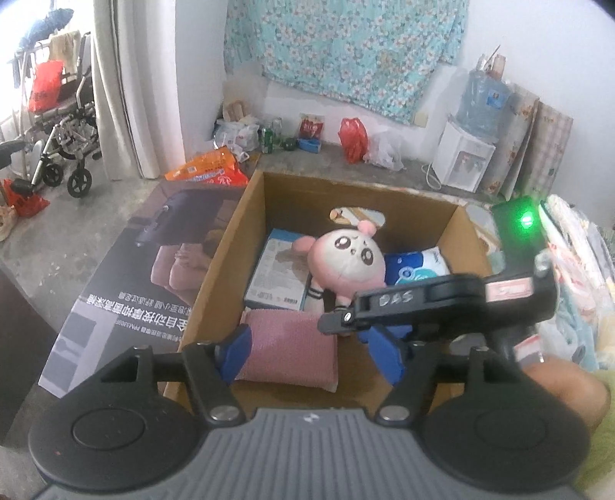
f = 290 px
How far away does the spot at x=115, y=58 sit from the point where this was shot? It's 85.8 centimetres away.
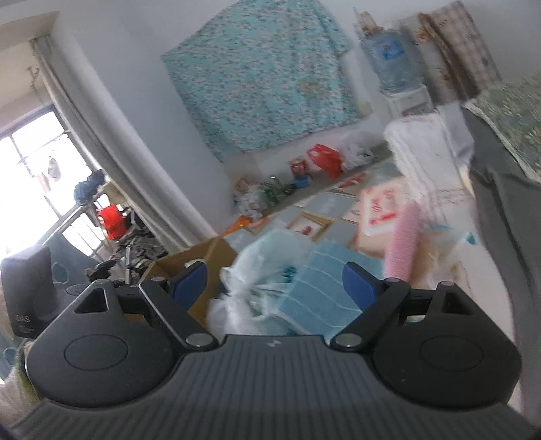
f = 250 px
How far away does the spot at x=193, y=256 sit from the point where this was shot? It's 64.2 centimetres away.
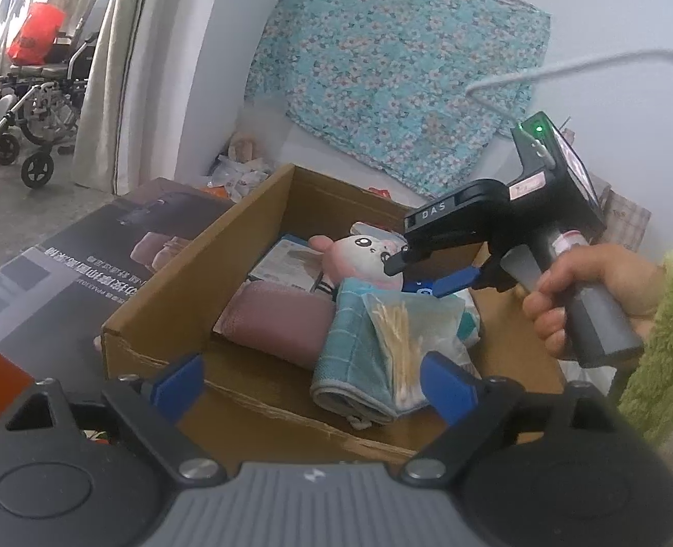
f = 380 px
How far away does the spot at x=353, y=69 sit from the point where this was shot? It's 180.6 centimetres away.
